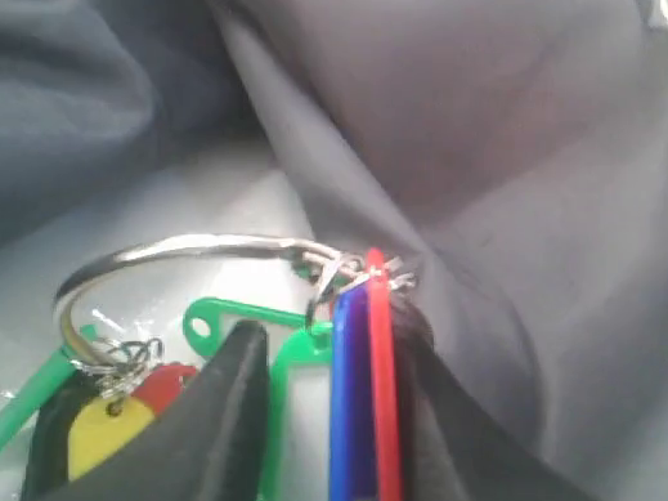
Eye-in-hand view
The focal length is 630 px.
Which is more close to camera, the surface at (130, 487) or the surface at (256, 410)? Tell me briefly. The surface at (130, 487).
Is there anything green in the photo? Yes, there are green plastic-looking pieces near the ring.
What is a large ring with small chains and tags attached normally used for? Holding keys or tags together
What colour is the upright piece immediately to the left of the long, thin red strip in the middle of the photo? Blue
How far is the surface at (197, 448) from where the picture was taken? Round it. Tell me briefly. The depth is 8 centimeters.
